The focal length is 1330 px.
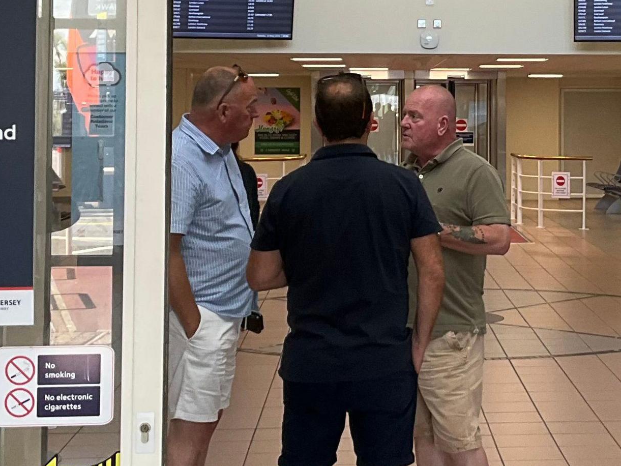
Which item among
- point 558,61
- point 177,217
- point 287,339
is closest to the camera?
point 287,339

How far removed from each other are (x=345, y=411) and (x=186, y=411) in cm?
71

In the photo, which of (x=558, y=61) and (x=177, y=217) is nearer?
(x=177, y=217)

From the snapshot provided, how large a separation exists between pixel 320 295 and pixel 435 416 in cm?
86

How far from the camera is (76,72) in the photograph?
2501 millimetres

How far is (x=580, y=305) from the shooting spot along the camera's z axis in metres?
10.8

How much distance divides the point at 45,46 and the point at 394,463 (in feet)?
5.06

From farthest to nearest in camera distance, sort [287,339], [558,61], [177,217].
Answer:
1. [558,61]
2. [177,217]
3. [287,339]

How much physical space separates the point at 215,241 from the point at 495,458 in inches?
89.5

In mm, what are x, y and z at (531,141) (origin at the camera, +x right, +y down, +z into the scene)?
(3995, -1647, 23740)

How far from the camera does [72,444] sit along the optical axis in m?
2.54

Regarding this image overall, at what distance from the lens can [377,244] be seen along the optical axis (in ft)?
11.2

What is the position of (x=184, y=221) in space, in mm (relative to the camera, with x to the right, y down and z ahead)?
(-360, -37, 3998)

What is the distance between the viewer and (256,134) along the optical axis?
22654mm

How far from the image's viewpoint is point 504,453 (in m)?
5.94

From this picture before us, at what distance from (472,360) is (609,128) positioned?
20028 mm

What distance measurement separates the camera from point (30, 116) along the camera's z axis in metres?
2.48

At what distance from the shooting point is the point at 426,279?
3.56 metres

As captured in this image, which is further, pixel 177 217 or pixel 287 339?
pixel 177 217

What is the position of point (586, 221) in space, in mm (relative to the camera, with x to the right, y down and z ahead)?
(4048, -165, 19242)

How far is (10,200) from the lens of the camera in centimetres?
248

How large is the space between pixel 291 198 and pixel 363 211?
19 centimetres
